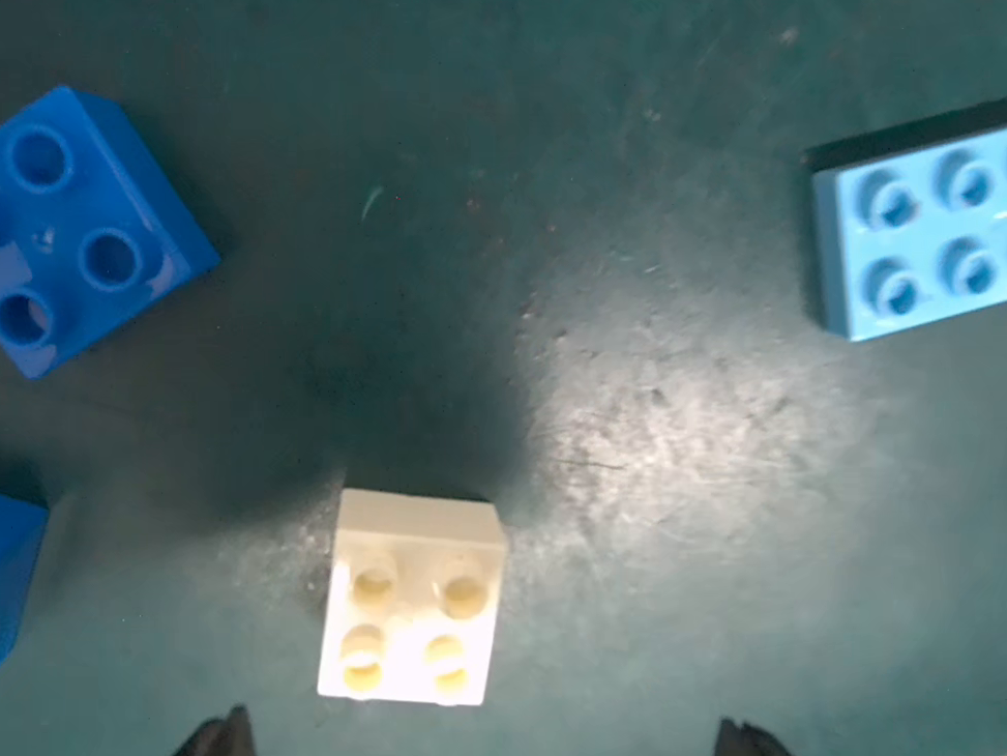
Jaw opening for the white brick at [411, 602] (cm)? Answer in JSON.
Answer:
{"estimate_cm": 3.0}
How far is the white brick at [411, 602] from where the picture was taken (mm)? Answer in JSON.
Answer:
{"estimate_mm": 127}
